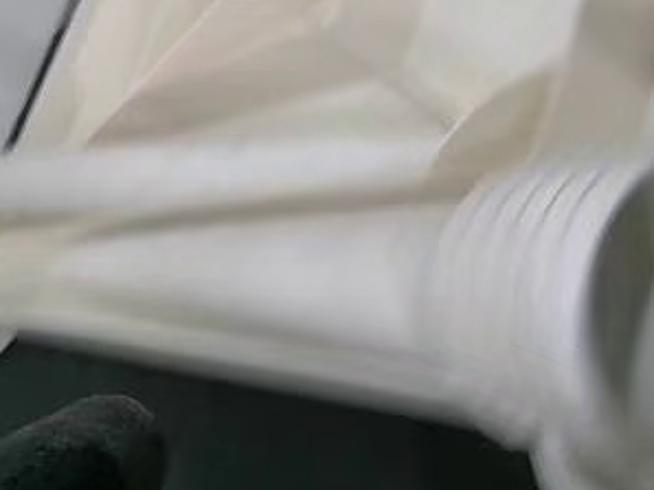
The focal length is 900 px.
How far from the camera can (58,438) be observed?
0.082 metres

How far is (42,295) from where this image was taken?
0.410 m

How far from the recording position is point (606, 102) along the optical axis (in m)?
0.187

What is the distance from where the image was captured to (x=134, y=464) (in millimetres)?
90

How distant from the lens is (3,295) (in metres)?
0.454

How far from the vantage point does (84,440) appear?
8.3 centimetres
